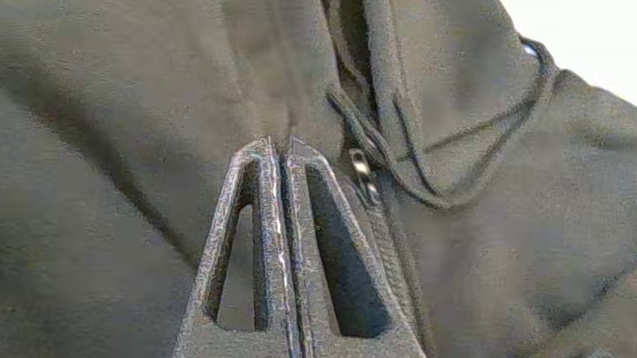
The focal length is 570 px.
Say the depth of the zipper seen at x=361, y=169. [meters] The depth is 0.257 meters.
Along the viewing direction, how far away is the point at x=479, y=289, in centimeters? Around 26.4 centimeters.
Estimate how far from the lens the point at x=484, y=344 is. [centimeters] About 25.3 centimeters from the camera.
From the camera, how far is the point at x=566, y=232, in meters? Looks like 0.299 meters.
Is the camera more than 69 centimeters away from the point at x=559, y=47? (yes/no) No.
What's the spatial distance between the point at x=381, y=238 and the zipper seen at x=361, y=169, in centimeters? It's about 3.1 centimeters.
